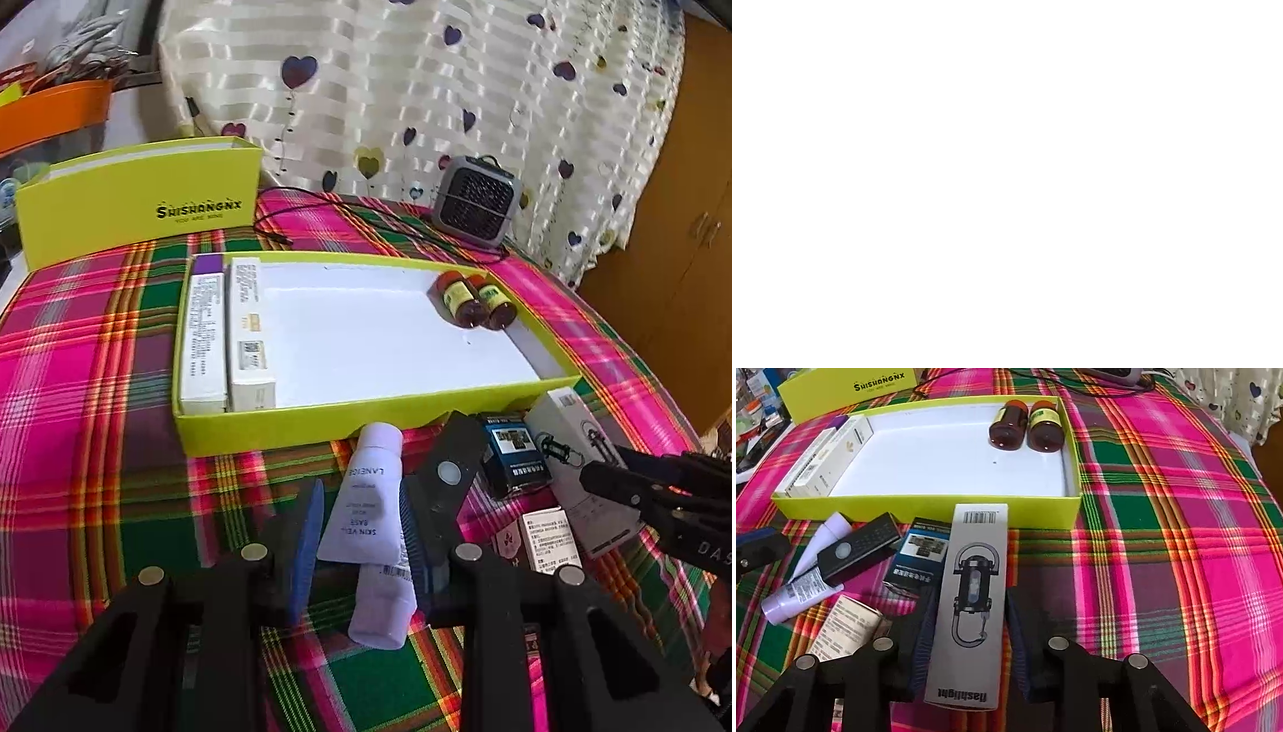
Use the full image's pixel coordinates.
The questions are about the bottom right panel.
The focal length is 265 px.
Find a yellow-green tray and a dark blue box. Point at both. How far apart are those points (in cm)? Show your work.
Yellow-green tray: pixel (912, 505), depth ≈ 18.2 cm
Dark blue box: pixel (919, 556), depth ≈ 16.4 cm
Gap across the image ≈ 3.5 cm
Depth gap = 18.2 - 16.4 = 1.8 cm
Distance = sqrt(gap across the image^2 + depth gap^2) = sqrt(3.5^2 + 1.8^2) = 3.9 cm
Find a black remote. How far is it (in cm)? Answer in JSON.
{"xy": [860, 547], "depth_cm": 17.0}
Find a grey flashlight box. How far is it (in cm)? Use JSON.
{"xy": [974, 585], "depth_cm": 11.7}
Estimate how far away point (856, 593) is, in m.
0.172
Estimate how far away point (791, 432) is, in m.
0.404
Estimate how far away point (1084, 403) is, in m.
0.300
